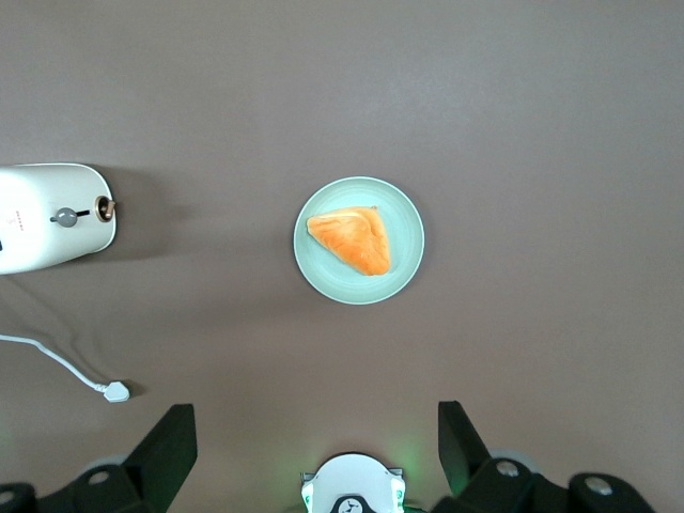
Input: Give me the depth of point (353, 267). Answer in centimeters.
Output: approximately 65.1 cm
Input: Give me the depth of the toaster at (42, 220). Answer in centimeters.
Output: approximately 49.0 cm
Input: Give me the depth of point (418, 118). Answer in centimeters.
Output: approximately 60.8 cm
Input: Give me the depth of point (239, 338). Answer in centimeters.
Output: approximately 69.1 cm
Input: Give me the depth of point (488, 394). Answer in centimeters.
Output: approximately 71.5 cm
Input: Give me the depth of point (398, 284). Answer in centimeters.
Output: approximately 65.5 cm
